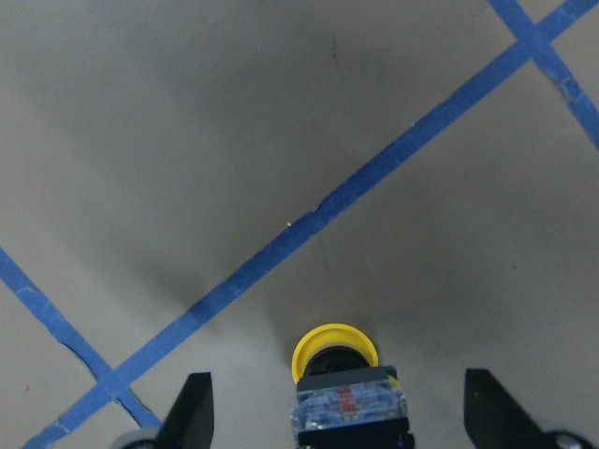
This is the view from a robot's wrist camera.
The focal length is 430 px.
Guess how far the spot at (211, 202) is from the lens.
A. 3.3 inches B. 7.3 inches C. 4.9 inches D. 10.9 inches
B
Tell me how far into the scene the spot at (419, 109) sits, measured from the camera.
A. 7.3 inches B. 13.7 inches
A
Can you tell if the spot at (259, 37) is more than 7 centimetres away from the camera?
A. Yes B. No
A
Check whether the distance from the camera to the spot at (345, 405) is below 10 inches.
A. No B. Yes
B
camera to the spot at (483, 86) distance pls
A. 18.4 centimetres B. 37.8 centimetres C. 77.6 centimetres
A
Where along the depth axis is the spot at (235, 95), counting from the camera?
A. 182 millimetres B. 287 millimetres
A
